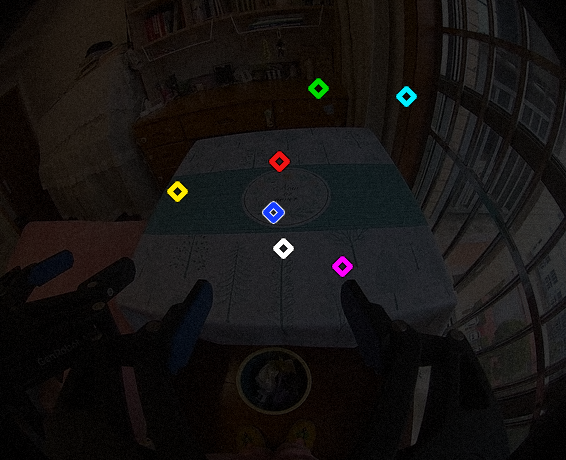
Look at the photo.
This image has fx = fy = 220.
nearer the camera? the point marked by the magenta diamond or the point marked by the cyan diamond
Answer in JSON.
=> {"result": "point marked by the magenta diamond"}
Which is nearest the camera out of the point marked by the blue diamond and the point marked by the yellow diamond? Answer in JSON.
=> {"result": "point marked by the blue diamond"}
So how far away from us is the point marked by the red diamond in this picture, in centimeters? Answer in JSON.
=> {"result_cm": 64.6}
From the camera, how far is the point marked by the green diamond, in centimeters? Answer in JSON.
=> {"result_cm": 97.2}
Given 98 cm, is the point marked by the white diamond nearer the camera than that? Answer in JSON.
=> {"result": true}
